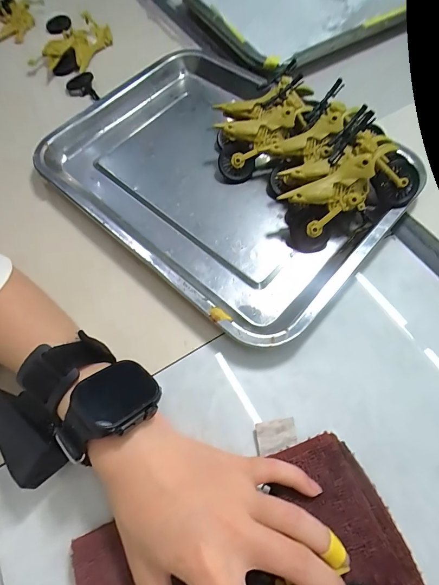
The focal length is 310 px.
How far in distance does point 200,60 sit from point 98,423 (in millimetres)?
445

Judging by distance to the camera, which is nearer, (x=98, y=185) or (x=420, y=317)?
(x=420, y=317)

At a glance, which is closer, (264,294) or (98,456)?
(98,456)

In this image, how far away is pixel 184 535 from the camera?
170 millimetres

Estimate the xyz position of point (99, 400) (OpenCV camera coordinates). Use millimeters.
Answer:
(-73, 65, 189)

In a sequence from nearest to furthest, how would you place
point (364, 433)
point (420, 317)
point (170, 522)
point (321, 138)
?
point (170, 522)
point (364, 433)
point (420, 317)
point (321, 138)

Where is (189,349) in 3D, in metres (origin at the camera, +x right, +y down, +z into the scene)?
(-0.026, 0.049, 0.266)

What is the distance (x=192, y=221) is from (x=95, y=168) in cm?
13.7

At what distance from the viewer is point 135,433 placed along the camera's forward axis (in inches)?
7.60

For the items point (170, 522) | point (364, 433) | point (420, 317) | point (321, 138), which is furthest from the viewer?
point (321, 138)

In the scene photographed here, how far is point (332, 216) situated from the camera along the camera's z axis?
283mm

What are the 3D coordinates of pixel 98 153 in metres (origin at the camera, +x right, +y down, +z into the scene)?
(-0.144, -0.166, 0.372)

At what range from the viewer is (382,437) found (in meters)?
0.23

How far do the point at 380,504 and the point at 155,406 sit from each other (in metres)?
0.16

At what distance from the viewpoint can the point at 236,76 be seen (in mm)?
419

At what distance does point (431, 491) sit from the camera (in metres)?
0.21

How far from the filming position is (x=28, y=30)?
1.570ft

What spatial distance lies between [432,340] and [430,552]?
0.471ft

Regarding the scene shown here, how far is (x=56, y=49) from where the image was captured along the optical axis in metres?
0.45

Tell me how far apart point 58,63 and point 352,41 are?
0.39 metres

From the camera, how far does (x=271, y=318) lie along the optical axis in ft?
0.89

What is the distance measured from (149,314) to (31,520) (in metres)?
0.17

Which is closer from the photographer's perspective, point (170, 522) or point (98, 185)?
point (170, 522)
